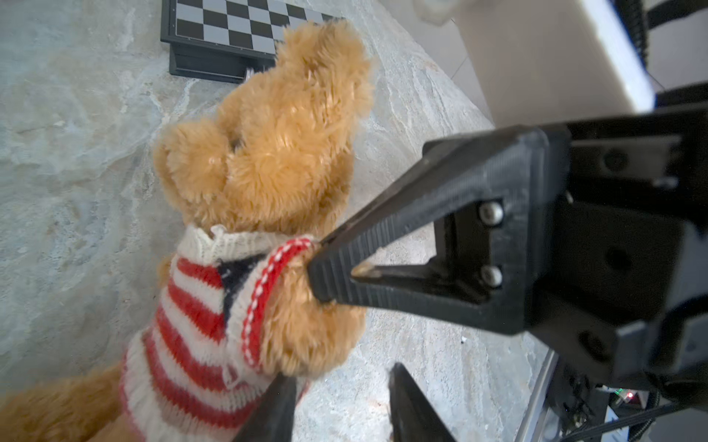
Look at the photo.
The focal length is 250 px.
Are the jaws located left of the red-and-white striped knit sweater at (192, 306) in this frame?
[A] Yes
[B] No
Answer:
B
Which side should the gripper move toward to increase its distance from the fluffy golden-tan plush teddy bear at (268, 153)?
[A] left
[B] right
Answer:
B
If the fluffy golden-tan plush teddy bear at (268, 153) were slid to the red-and-white striped knit sweater at (192, 306), which way would it move in the image, down or up?
[A] up
[B] down
Answer:
B
